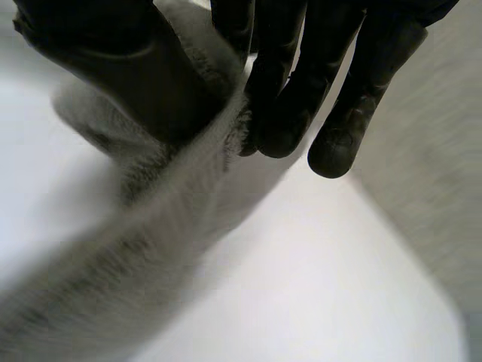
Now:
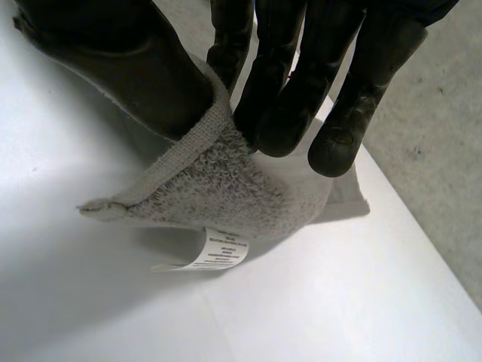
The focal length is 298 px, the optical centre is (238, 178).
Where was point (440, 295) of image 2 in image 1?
[379, 250]
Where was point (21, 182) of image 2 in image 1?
[60, 183]
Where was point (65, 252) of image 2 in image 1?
[95, 224]
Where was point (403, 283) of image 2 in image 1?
[345, 242]
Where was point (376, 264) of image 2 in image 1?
[322, 228]
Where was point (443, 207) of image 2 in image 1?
[381, 181]
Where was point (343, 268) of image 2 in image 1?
[292, 231]
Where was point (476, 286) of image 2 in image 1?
[411, 242]
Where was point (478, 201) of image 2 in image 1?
[407, 173]
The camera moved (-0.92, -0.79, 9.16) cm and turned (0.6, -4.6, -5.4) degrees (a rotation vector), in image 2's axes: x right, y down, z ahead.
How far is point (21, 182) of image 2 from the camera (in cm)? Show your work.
Match in image 1: (60, 183)
Lens distortion: small
Without the rotation = (60, 183) rotated by (-0.6, 4.6, 5.4) degrees = (91, 171)
Disparity in x = 91 - 21 = 70 px
Pixels from centre = 91 - 238 = -147 px
Depth = (focal length * move right - pixels from centre * move ahead) / disparity = (298 * (-0.92) - (-147) * 9.16) / 70 = (-274.16 - (-1346.52)) / 70 = 1072.36 / 70 = 15.3 cm
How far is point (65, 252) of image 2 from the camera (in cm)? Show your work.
Match in image 1: (95, 224)
Lens distortion: small
Without the rotation = (95, 224) rotated by (-0.6, 4.6, 5.4) degrees = (120, 213)
Disparity in x = 120 - 65 = 55 px
Pixels from centre = 120 - 238 = -118 px
Depth = (focal length * move right - pixels from centre * move ahead) / disparity = (298 * (-0.92) - (-118) * 9.16) / 55 = (-274.16 - (-1080.88)) / 55 = 806.72 / 55 = 14.7 cm
